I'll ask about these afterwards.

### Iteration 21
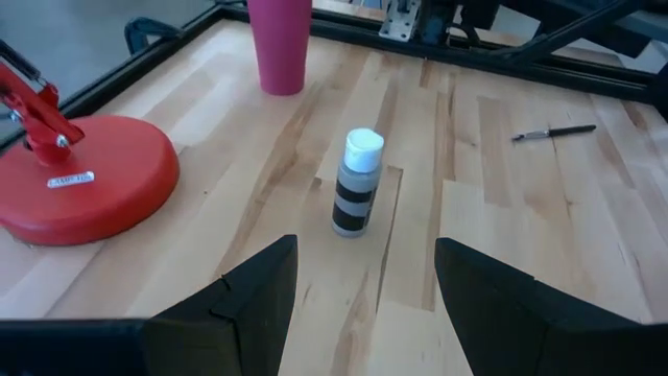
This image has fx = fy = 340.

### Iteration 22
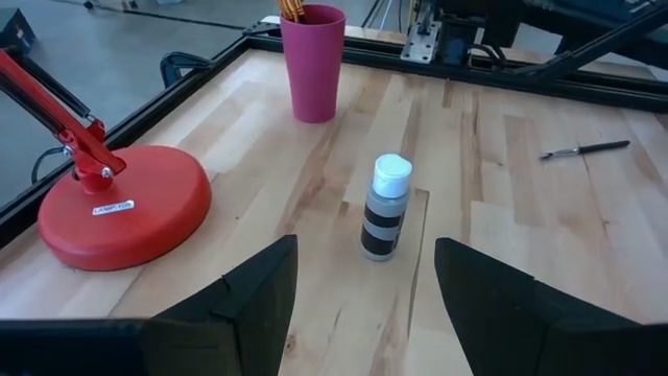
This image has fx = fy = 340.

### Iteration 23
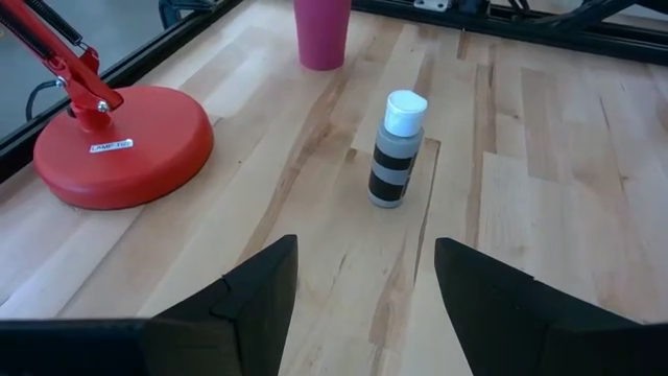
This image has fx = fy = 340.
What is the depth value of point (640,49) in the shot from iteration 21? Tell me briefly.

24.3 inches from the camera.

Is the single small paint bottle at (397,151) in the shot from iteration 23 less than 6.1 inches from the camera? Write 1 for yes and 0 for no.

0

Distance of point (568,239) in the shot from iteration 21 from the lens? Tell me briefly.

About 12.7 inches.

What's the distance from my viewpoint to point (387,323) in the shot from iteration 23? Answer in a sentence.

The camera is 9.0 inches from point (387,323) in the shot from iteration 23.

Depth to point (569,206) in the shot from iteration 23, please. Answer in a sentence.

Point (569,206) in the shot from iteration 23 sits about 11.9 inches away.

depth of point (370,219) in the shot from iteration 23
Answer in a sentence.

I'd estimate 11.2 inches.

